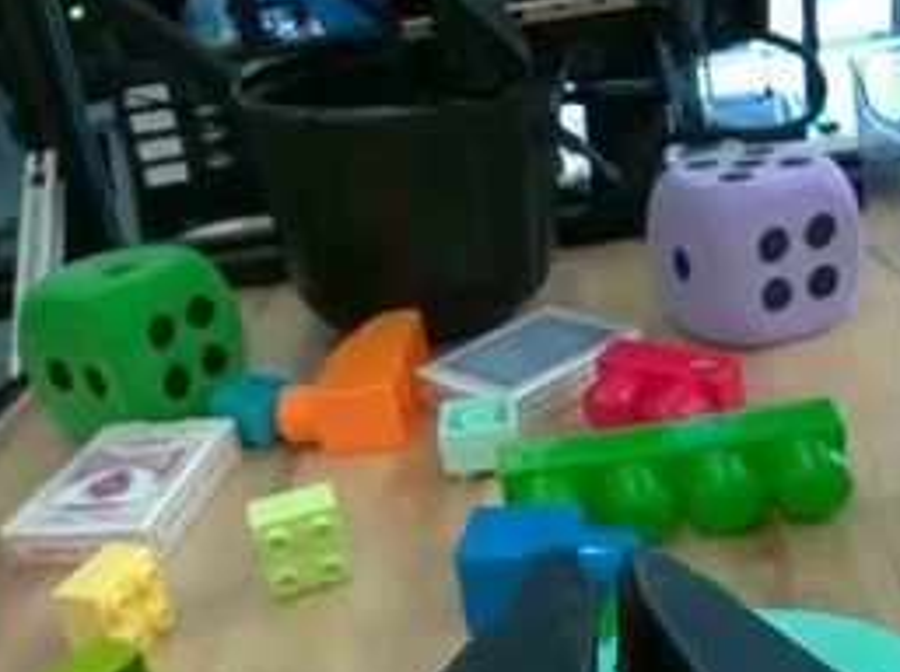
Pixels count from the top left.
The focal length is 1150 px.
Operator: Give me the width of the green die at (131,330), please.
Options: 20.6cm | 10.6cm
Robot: 10.6cm
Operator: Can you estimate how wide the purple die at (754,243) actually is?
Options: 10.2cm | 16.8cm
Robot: 10.2cm
